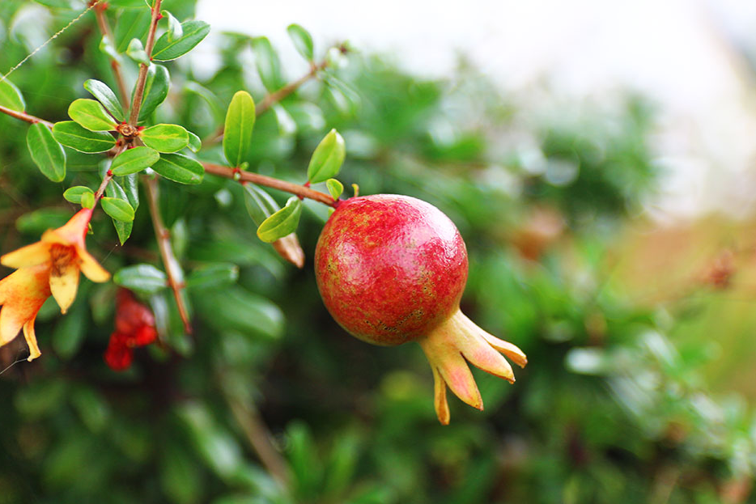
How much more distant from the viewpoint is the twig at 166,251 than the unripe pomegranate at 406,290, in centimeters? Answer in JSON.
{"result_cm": 4.7}

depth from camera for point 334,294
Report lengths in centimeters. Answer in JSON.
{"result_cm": 16.7}

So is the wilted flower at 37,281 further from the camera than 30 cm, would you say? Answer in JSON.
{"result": false}

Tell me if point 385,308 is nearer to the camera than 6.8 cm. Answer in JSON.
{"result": false}

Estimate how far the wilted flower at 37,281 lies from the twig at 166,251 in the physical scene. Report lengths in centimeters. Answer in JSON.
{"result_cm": 5.5}

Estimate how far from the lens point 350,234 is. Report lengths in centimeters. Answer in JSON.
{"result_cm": 16.4}

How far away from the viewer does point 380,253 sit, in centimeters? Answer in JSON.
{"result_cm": 15.9}

